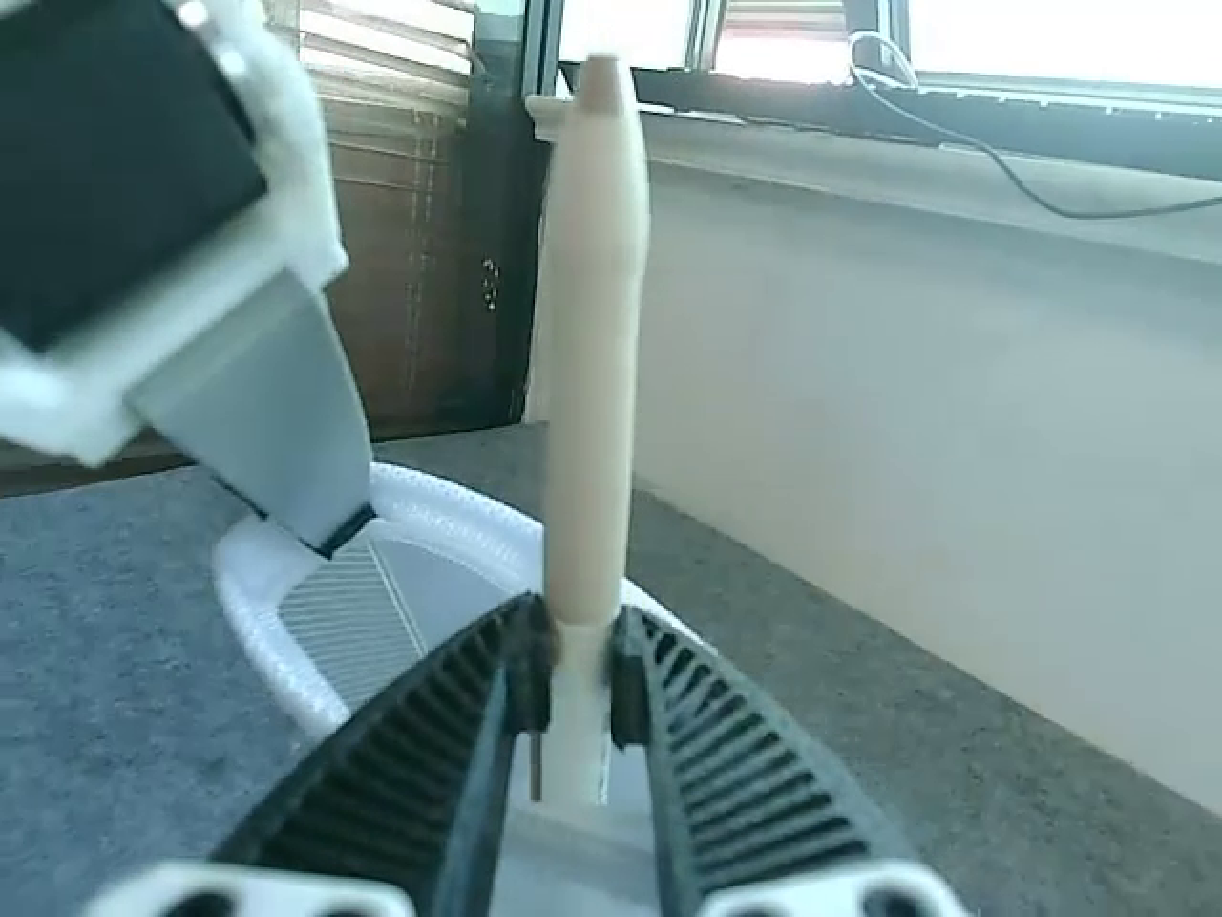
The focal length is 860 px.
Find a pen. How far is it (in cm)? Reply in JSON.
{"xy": [589, 325], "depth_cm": 10.3}
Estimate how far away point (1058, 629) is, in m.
0.446
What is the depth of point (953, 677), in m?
0.482
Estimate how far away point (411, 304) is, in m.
0.690
